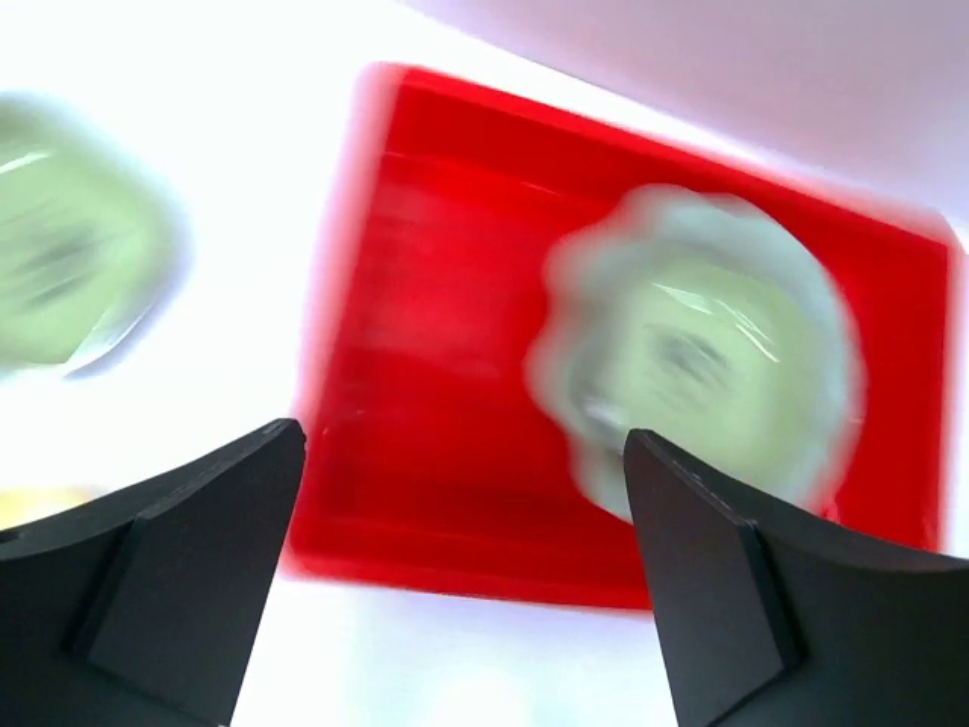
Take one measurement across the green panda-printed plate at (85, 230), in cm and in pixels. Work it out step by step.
Real span ≈ 14.2 cm
Edges: (87, 135), (87, 362)
Span in pixels = 362 − 135 = 227 px
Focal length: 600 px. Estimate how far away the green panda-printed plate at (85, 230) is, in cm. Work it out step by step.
Depth = focal length × real span ÷ span in pixels = 600 × 14.2 ÷ 227 = 37.5 cm
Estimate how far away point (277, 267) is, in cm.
38.6
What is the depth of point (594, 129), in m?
0.362
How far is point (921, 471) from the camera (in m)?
0.403
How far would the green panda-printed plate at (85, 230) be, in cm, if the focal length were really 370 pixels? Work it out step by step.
Depth = focal length × real span ÷ span in pixels = 370 × 14.2 ÷ 227 = 23.1 cm
